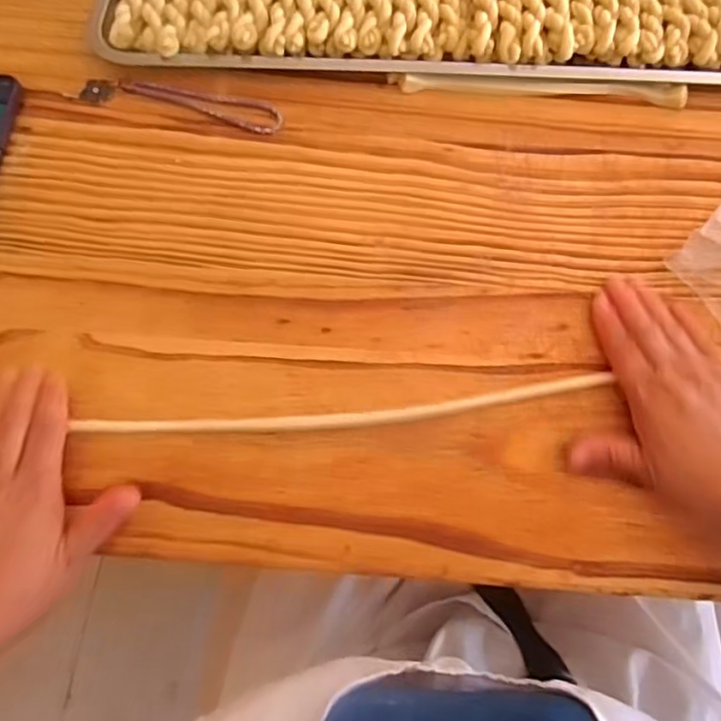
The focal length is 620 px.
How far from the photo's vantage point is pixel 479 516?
1.259 ft

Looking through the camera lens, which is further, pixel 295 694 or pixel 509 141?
pixel 509 141

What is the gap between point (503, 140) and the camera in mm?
440

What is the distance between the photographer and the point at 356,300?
1.385 ft

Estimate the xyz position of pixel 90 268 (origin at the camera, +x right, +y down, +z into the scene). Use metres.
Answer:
(-0.185, -0.068, 0.445)

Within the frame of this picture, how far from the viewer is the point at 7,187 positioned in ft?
1.514

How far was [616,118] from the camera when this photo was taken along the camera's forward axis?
0.439 m

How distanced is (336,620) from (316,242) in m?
0.265

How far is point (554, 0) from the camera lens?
0.433 meters

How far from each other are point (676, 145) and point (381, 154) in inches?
8.78

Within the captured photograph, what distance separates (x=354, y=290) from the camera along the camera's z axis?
42.4 centimetres

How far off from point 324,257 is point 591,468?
22.0cm

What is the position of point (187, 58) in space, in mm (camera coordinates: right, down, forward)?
(-132, -235, 463)

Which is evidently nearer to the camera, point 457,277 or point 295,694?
point 295,694

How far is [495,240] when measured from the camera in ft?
1.399

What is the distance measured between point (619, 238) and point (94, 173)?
1.252 feet

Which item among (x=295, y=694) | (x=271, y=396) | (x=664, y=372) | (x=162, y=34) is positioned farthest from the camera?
(x=162, y=34)

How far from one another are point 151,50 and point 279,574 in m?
0.406

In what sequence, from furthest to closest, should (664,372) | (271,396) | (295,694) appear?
(271,396) → (664,372) → (295,694)

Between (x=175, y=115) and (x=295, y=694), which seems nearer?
(x=295, y=694)

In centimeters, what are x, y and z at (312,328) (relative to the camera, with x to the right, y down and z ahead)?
(-2.9, -2.5, 41.9)

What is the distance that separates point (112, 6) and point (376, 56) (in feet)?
0.690

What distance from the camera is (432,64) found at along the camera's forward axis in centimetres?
45.1
